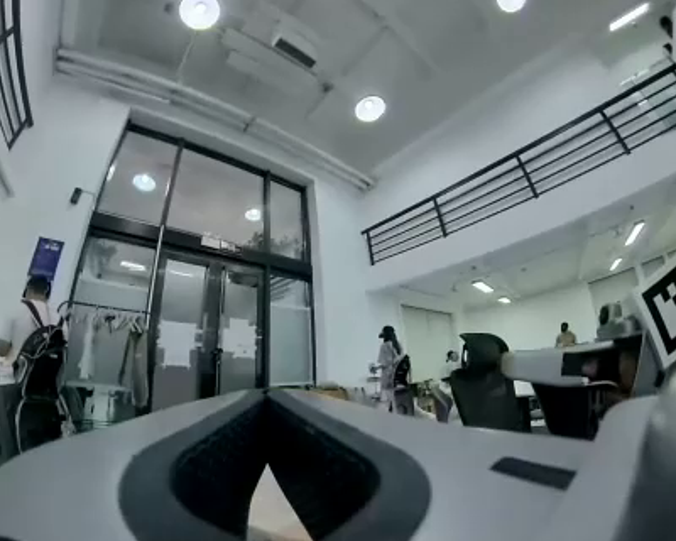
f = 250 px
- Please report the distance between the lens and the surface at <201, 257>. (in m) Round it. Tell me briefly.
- Its depth is about 2.9 m.
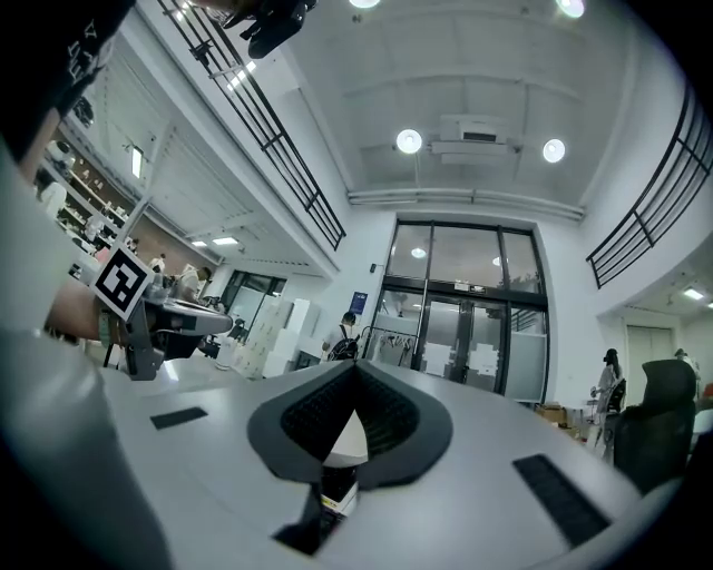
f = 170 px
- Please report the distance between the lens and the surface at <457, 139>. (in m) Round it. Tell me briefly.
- Its depth is about 2.4 m.
